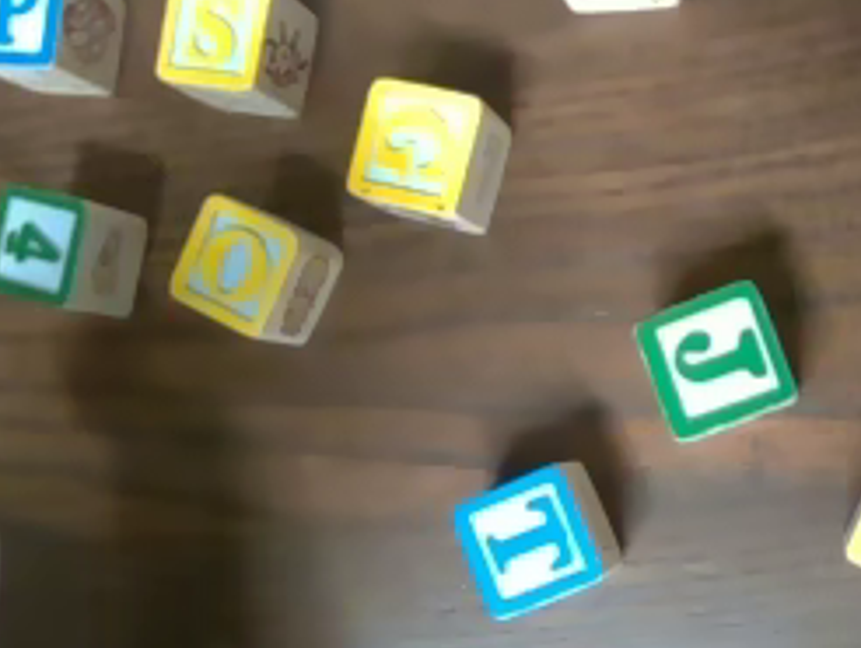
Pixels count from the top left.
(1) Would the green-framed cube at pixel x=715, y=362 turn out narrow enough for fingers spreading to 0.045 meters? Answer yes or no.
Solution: Yes
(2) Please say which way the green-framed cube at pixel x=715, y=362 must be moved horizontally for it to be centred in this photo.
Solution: Left
